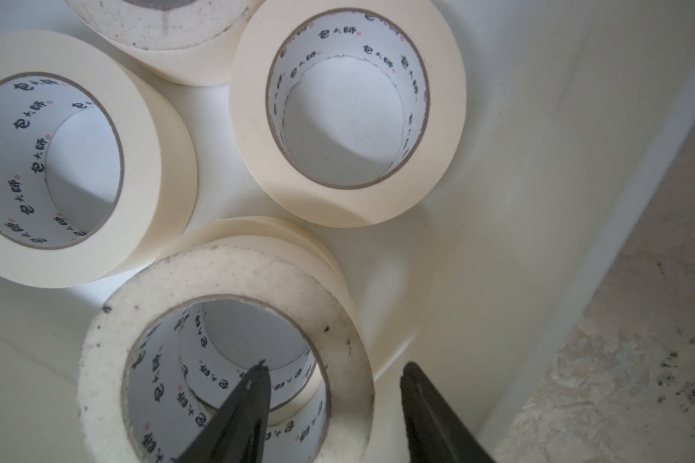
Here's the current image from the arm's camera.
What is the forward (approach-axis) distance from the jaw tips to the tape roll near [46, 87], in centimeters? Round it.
~9 centimeters
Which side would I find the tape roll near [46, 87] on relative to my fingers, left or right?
Left
